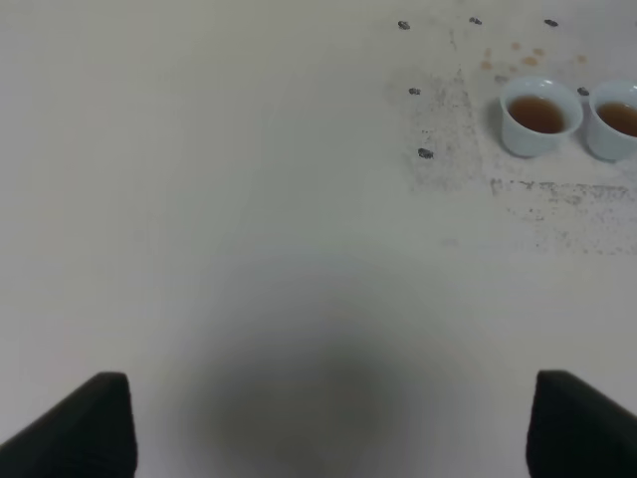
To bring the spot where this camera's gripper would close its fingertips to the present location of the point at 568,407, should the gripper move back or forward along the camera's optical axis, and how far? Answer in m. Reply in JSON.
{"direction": "back", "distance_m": 0.022}

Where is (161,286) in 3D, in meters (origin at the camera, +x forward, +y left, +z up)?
(0.382, 0.102, -0.027)

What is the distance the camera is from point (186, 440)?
32.9cm

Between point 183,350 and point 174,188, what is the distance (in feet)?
0.41

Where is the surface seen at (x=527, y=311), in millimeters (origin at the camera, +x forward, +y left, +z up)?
(397, -133, -45)

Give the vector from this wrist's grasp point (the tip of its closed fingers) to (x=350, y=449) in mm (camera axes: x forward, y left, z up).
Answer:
(211, -11, -84)

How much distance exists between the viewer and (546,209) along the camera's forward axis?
17.63 inches

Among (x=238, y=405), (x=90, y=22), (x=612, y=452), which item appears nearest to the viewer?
(x=612, y=452)

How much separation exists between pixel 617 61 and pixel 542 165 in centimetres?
16.2

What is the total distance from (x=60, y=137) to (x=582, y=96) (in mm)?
425

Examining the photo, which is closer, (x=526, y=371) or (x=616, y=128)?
(x=526, y=371)

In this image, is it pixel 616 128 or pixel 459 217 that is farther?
pixel 616 128

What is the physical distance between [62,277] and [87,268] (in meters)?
0.01

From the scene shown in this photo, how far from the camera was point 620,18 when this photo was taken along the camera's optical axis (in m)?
0.59

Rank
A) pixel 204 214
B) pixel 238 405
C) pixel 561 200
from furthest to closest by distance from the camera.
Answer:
pixel 561 200
pixel 204 214
pixel 238 405

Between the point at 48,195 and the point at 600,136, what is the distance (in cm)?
40.7

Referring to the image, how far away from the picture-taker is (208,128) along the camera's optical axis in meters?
0.46

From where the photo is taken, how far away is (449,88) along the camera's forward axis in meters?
0.51

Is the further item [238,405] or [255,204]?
[255,204]

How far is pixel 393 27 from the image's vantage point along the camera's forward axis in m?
0.55

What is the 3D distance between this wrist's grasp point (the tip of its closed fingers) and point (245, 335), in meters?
0.25

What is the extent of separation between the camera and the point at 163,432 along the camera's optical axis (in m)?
0.10

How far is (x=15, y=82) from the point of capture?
471 millimetres

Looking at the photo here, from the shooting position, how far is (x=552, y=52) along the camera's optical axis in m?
0.55

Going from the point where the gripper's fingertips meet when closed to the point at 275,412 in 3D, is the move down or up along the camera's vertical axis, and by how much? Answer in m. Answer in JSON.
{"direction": "down", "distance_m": 0.066}

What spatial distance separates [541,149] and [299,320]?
0.773 ft

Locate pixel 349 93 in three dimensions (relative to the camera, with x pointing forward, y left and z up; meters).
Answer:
(0.498, -0.021, 0.123)
